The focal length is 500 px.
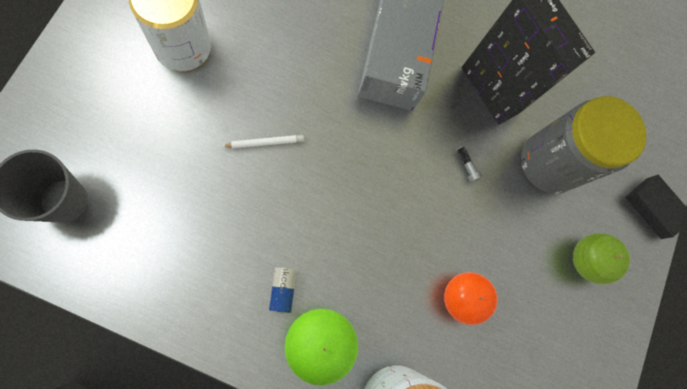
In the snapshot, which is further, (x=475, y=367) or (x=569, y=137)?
(x=475, y=367)

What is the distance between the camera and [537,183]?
25.64 inches

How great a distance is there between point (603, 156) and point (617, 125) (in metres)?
0.04

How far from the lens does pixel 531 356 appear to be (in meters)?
0.62

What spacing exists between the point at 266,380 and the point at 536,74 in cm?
46.5

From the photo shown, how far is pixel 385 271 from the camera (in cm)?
61.8

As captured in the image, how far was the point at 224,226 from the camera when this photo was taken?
60.7cm

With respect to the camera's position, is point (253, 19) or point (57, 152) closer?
point (57, 152)

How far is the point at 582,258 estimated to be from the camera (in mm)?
611

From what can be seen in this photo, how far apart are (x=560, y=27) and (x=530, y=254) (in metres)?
0.28

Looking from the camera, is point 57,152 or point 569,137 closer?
point 569,137

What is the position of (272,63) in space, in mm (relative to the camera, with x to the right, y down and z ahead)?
(-94, -173, 659)

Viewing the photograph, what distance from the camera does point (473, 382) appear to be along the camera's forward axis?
0.60m

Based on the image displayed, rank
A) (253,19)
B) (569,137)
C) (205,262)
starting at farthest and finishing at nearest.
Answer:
(253,19) > (205,262) > (569,137)

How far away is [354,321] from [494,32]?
383mm

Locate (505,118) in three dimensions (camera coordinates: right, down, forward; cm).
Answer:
(21.4, -10.0, 65.5)

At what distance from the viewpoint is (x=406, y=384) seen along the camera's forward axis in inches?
18.94

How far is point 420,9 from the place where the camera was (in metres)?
0.63

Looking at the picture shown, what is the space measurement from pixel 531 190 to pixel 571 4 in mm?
297

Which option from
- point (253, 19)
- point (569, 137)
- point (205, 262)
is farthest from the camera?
point (253, 19)

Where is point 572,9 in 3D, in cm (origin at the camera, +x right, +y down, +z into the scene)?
(33.8, -27.3, 73.4)

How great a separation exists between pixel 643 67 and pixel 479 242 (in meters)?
0.37

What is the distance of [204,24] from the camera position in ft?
1.96
